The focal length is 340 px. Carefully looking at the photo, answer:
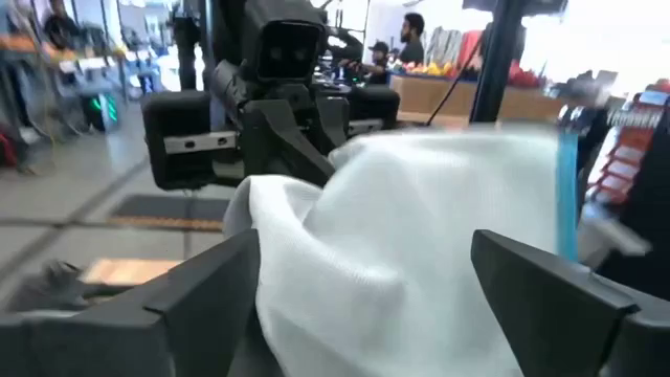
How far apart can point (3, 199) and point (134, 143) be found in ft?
5.641

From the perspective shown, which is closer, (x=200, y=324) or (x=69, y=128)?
(x=200, y=324)

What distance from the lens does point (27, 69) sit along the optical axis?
3686mm

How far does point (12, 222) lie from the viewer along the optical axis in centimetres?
243.3

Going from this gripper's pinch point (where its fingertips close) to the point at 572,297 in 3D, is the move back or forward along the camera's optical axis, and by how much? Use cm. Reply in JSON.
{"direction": "back", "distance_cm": 4.1}

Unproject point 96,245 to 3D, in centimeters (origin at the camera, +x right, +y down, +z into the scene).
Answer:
(-163.3, 36.3, 227.7)

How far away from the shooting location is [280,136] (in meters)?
0.203

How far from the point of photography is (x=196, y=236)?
8.142ft

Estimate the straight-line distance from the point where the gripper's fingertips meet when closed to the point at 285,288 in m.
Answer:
0.038

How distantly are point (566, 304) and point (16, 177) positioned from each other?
4.262 m

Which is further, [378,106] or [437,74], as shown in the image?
[437,74]

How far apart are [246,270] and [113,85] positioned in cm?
579.9

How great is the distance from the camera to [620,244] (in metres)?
1.439

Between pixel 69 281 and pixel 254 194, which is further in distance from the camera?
pixel 69 281

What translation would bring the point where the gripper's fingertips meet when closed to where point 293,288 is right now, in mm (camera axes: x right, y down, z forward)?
(-26, 16, 15)

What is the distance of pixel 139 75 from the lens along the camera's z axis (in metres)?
5.061

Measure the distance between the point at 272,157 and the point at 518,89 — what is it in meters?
2.765

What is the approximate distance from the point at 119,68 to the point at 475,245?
19.494 ft

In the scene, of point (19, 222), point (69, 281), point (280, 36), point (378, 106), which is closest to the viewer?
point (280, 36)

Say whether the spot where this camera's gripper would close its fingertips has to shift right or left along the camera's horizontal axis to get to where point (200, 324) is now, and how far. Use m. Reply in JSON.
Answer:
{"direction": "left", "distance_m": 0.038}

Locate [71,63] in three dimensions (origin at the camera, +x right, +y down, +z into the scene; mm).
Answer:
(-3282, -1586, 4138)

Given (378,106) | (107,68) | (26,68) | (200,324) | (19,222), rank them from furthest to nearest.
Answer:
(107,68) → (26,68) → (19,222) → (378,106) → (200,324)

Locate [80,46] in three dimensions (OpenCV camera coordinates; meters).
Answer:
(-3.263, -1.840, 4.248)

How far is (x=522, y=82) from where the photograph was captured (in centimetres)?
261.2

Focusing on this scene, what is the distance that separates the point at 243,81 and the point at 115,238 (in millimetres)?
2638

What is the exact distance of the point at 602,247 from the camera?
1565 mm

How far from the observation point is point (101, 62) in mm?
4551
